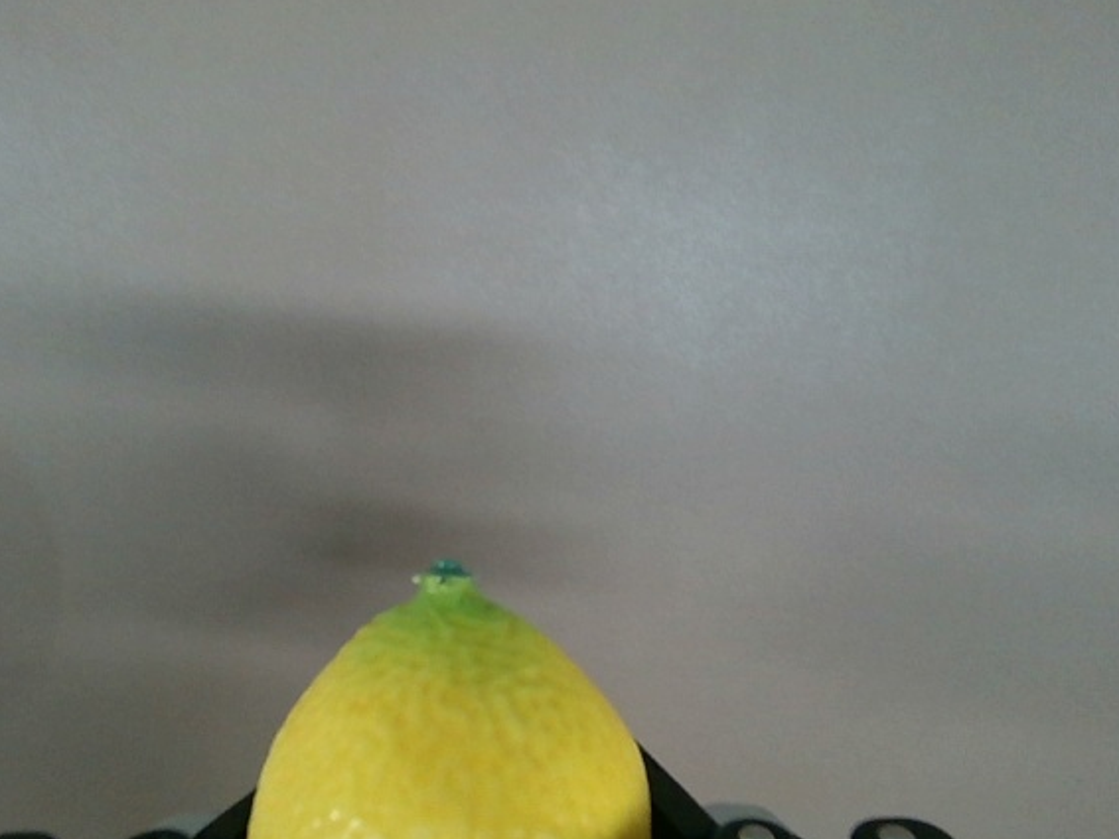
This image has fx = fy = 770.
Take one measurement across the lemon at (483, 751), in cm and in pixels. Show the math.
Real size ≈ 5.3 cm
Opposite edges: (271, 751), (638, 751)
Size in pixels = 638 − 271 = 367 px
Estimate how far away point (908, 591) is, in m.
0.349
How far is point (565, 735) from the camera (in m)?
0.102
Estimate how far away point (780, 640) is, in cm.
35.4
